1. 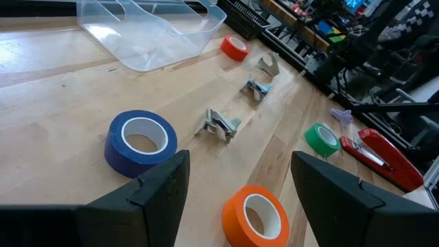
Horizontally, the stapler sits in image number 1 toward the right.
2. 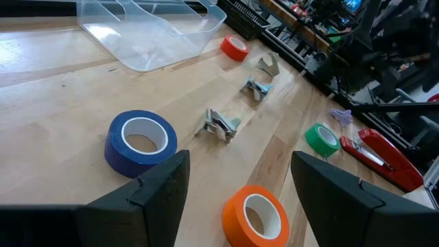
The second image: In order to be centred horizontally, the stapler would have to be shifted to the left.
